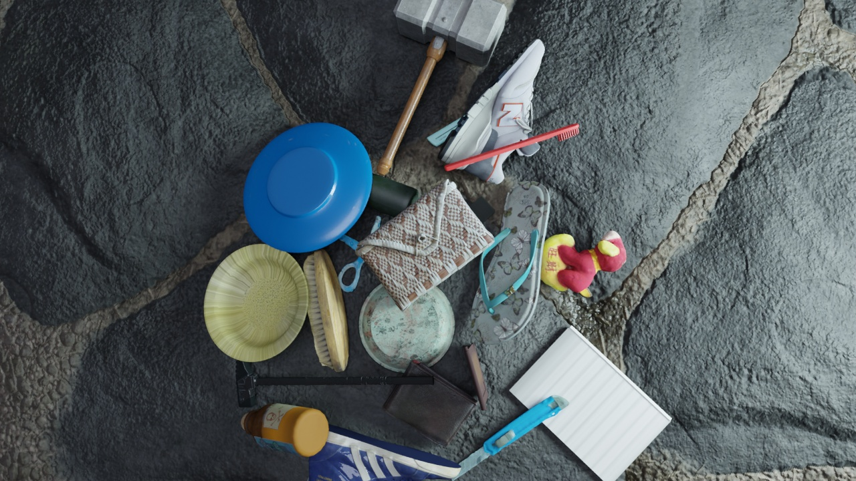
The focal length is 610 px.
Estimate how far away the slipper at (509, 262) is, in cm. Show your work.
Opposite edges: (541, 184), (491, 343)
True size across the line of sight ≈ 25.9 cm
Size in the image = sqrt((541 - 491)^2 + (343 - 184)^2) = 167 px
Distance = focal length * true size / size in the image = 610 * 25.9 / 167 = 94.6 cm
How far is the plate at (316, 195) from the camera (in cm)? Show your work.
Opposite edges: (308, 123), (308, 252)
True size across the line of sight ≈ 20.5 cm
Size in the image = 252 - 123 = 129 px
Distance = focal length * true size / size in the image = 610 * 20.5 / 129 = 96.9 cm
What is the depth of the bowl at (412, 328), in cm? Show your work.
Opposite edges: (358, 328), (454, 328)
True size across the line of sight ≈ 15.2 cm
Size in the image = 454 - 358 = 96 px
Distance = focal length * true size / size in the image = 610 * 15.2 / 96 = 96.6 cm
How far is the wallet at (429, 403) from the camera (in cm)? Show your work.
Opposite edges: (394, 386), (457, 430)
True size across the line of sight ≈ 12.0 cm
Size in the image = sqrt((457 - 394)^2 + (430 - 386)^2) = 77 px
Distance = focal length * true size / size in the image = 610 * 12.0 / 77 = 95.1 cm
